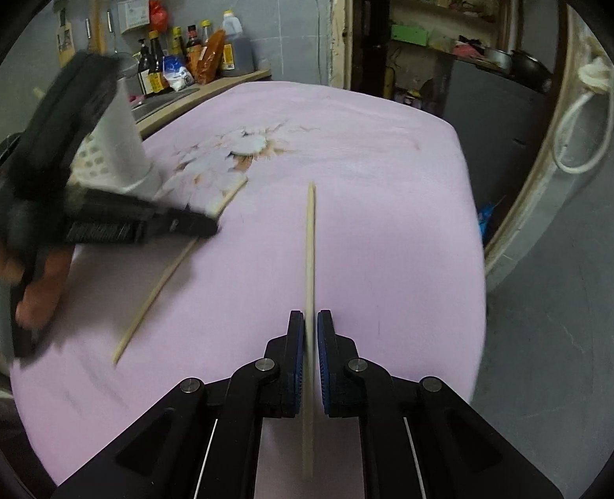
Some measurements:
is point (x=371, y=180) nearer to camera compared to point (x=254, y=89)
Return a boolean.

True

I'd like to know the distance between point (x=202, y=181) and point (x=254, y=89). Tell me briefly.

Close to 332 millimetres.

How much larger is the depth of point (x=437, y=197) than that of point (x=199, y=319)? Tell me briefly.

Point (x=437, y=197) is 54 millimetres farther back.

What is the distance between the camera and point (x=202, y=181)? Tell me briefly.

Point (x=202, y=181) sits about 212 millimetres away.

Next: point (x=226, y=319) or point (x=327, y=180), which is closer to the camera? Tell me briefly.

point (x=226, y=319)

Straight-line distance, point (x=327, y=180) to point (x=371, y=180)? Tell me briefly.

Best guess: 38 millimetres.

